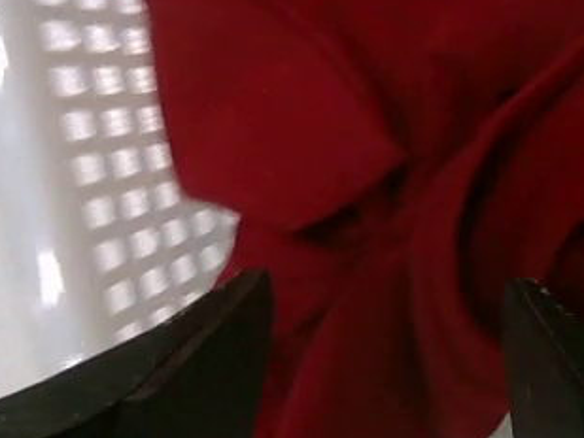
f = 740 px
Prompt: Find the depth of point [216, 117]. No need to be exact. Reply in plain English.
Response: 188 mm.

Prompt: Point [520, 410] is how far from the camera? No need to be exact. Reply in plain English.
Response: It's 126 mm away.

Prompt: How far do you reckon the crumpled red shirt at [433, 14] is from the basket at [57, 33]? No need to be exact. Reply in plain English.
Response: I get 89 mm.

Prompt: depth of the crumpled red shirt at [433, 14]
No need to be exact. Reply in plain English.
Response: 172 mm from the camera.

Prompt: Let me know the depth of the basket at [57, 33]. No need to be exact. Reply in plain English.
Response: About 185 mm.

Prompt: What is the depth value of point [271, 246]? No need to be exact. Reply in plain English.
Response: About 191 mm from the camera.

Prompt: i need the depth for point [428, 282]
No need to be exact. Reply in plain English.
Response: About 166 mm.

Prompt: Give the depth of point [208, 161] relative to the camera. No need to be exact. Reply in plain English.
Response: I'd say 189 mm.

